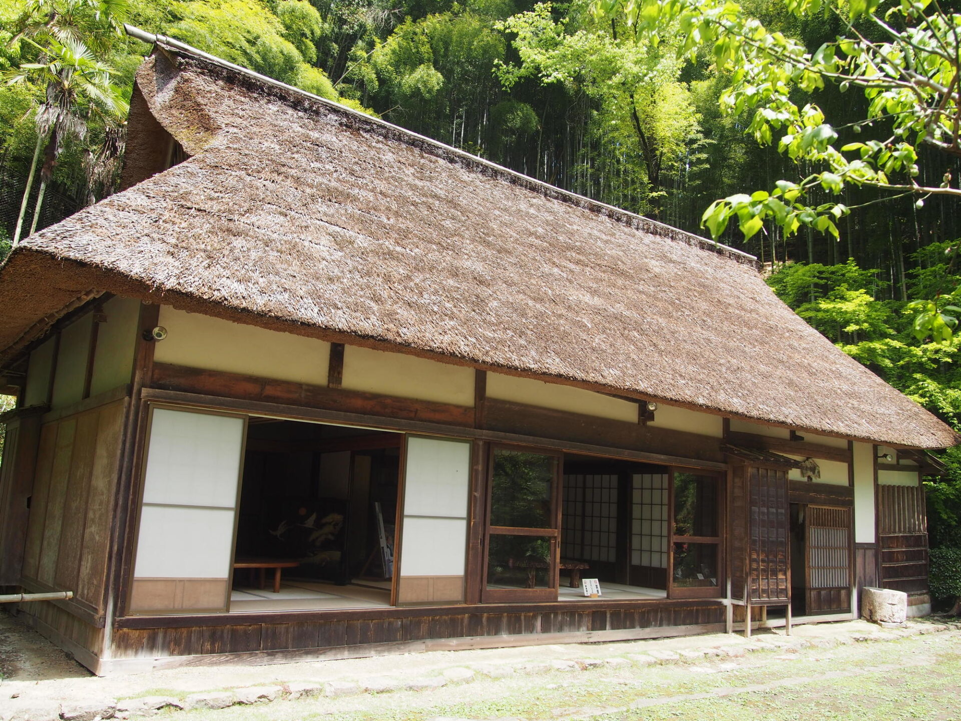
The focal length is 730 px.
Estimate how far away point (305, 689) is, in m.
4.309
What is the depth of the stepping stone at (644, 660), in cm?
606.6
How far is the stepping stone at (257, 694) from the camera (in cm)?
414.1
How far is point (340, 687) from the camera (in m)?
4.418
